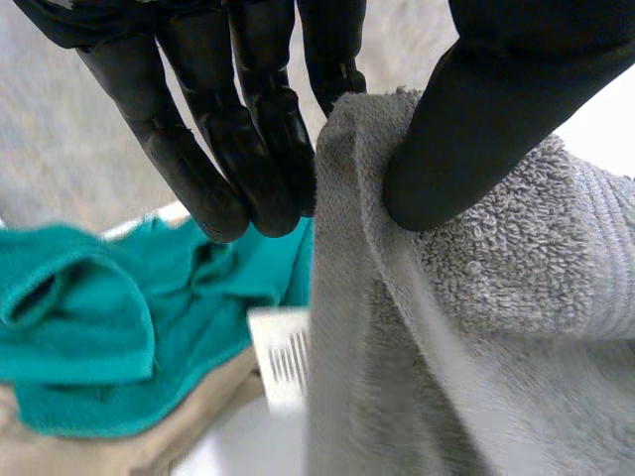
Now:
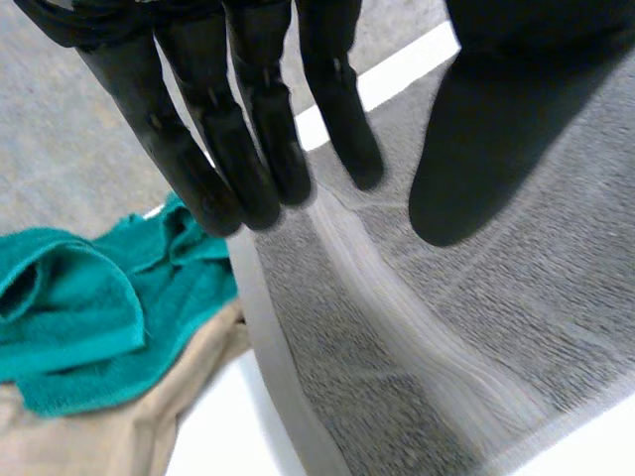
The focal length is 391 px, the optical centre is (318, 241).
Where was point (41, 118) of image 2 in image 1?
[81, 95]
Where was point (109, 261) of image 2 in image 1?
[129, 278]
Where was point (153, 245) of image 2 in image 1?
[175, 264]
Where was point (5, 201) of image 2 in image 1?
[30, 170]
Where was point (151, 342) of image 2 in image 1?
[158, 375]
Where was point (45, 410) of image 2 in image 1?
[38, 426]
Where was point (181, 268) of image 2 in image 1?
[200, 298]
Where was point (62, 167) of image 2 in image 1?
[92, 146]
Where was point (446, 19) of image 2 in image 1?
hidden
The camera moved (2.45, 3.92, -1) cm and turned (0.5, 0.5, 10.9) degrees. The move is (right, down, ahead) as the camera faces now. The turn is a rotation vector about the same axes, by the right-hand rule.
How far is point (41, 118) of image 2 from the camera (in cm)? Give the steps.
In image 1: (81, 95)
Lens distortion: small
Without the rotation = (81, 95) rotated by (-0.5, -0.5, -10.9) degrees = (54, 146)
Shift in y = 146 - 118 = 28 px
Pixels from centre = 146 - 241 = -95 px
Depth = (focal length * move down - pixels from centre * move ahead) / shift = (391 * 3.92 - (-95) * (-1)) / 28 = (1532.72 - 95) / 28 = 1437.72 / 28 = 51.3 cm
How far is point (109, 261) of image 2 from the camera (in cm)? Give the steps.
In image 1: (129, 278)
Lens distortion: small
Without the rotation = (129, 278) rotated by (-0.5, -0.5, -10.9) degrees = (135, 317)
Shift in y = 317 - 261 = 56 px
Pixels from centre = 317 - 241 = 76 px
Depth = (focal length * move down - pixels from centre * move ahead) / shift = (391 * 3.92 - 76 * (-1)) / 56 = (1532.72 - (-76)) / 56 = 1608.72 / 56 = 28.7 cm
